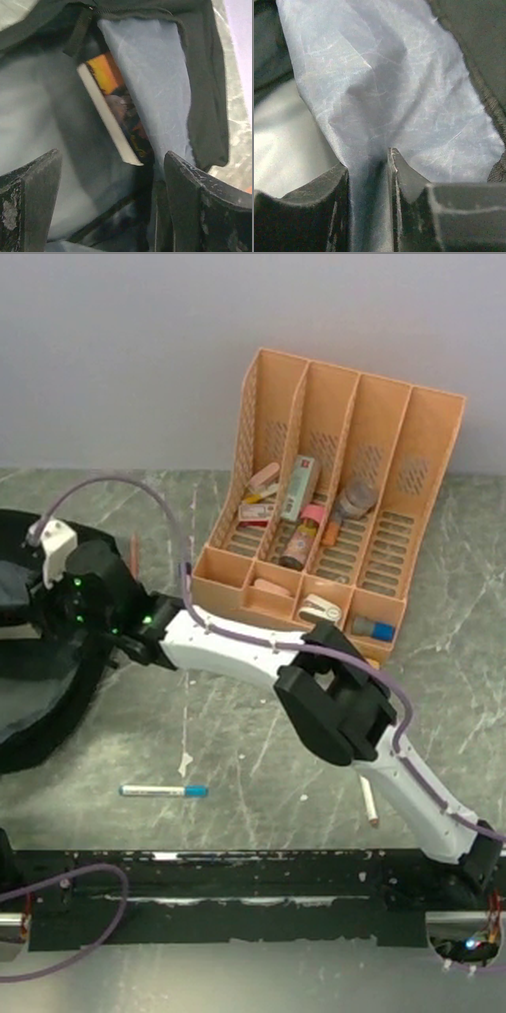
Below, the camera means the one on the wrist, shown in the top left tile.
Still short of the book seen at (113, 107) after the jaws advance 50 mm straight ahead?
a: Yes
b: No
a
